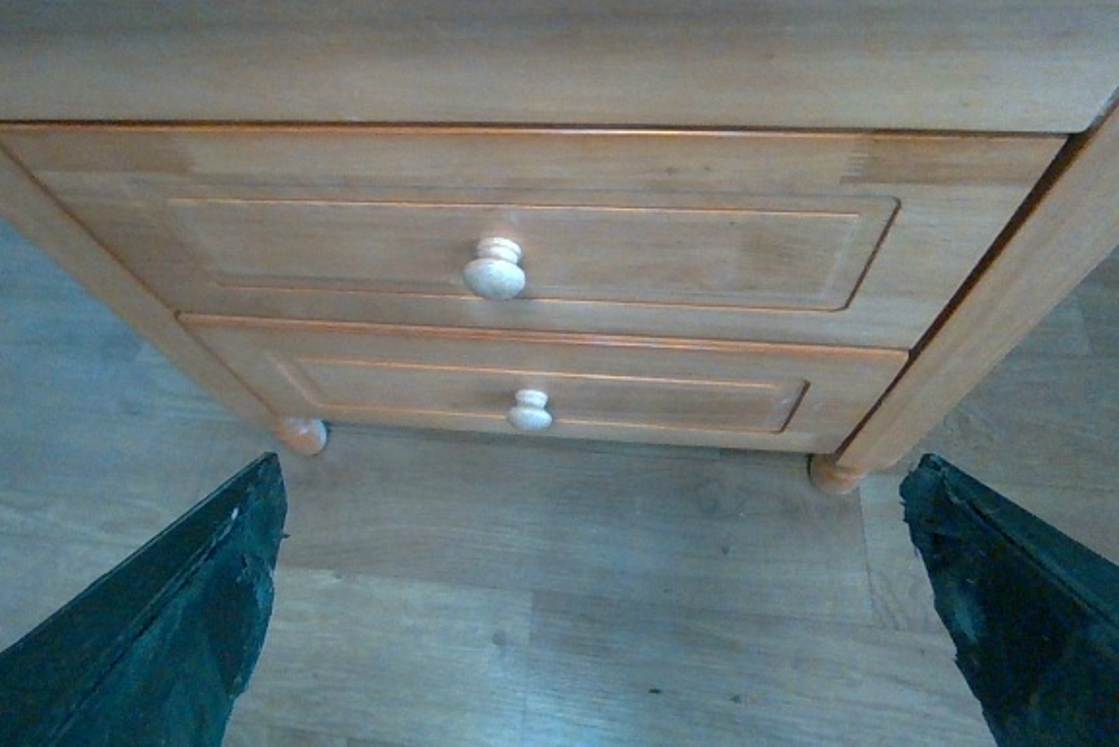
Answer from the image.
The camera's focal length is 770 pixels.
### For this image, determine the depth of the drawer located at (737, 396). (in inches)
~15.9in

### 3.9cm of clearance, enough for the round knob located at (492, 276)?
yes

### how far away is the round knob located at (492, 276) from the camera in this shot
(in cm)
~30.1cm

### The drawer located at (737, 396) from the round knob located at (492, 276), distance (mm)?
~173mm

